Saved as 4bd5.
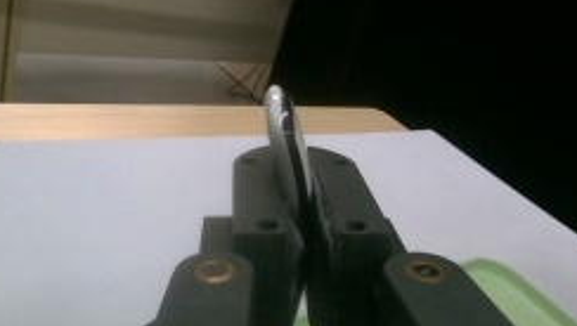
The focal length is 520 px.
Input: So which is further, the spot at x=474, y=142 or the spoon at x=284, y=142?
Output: The spot at x=474, y=142 is deeper.
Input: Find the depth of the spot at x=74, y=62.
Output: That's 167.8 cm.
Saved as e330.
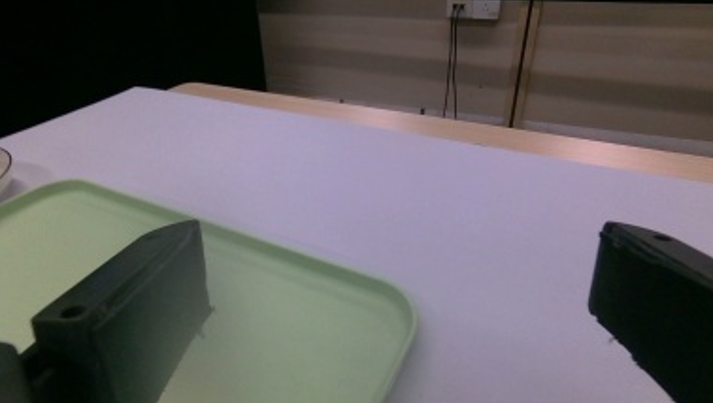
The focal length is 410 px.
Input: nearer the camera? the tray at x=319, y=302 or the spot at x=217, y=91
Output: The tray at x=319, y=302.
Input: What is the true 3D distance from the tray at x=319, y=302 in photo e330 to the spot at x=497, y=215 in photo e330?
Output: It comes to 15.8 cm.
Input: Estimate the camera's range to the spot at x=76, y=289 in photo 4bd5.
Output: It's about 30.5 cm away.
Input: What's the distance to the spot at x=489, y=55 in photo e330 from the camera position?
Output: Approximately 140.7 cm.
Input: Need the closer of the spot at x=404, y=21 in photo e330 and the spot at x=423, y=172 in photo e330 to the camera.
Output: That's the spot at x=423, y=172 in photo e330.
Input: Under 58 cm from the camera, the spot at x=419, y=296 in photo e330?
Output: yes
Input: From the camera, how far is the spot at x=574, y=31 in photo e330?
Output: It's 127.6 cm away.
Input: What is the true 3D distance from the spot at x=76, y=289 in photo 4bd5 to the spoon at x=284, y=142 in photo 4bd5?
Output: My estimate is 26.0 cm.
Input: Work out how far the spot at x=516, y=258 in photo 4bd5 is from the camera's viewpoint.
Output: Roughly 54.0 cm from the viewpoint.
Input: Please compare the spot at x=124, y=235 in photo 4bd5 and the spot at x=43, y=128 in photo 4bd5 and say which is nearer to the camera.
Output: The spot at x=124, y=235 in photo 4bd5.
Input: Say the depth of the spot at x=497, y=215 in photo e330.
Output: The depth is 32.2 cm.
